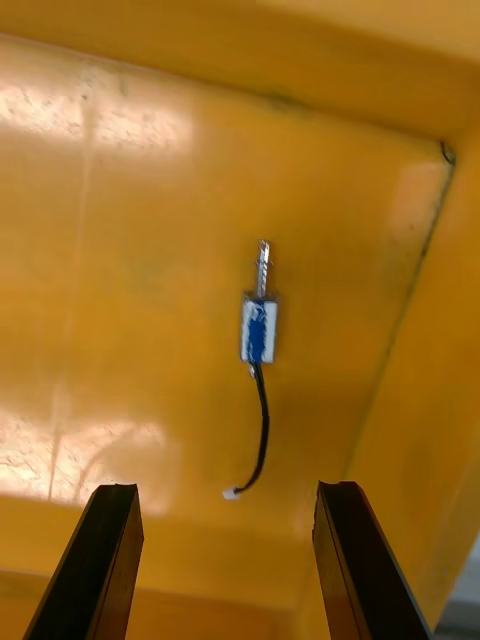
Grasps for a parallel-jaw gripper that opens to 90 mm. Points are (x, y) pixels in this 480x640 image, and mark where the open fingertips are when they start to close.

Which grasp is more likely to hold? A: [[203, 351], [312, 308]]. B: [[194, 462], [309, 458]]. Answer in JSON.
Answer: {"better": "A", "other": "slips"}

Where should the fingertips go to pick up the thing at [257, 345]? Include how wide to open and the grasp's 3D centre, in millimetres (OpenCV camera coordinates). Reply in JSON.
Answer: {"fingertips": [[204, 347], [302, 352]], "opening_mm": 46, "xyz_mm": [11, 19, 185]}

